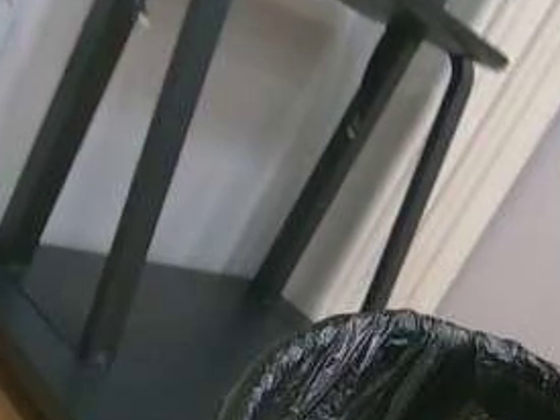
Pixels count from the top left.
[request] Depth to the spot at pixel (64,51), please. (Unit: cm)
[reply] About 104.5 cm.
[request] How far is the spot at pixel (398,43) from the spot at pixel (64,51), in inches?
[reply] About 20.5 in.
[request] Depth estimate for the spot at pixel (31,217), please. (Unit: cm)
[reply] About 96.4 cm.
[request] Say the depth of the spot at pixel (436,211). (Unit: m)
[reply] About 1.519 m.
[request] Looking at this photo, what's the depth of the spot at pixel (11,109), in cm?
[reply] About 103.0 cm.
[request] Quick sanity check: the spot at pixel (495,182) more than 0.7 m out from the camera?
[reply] Yes.
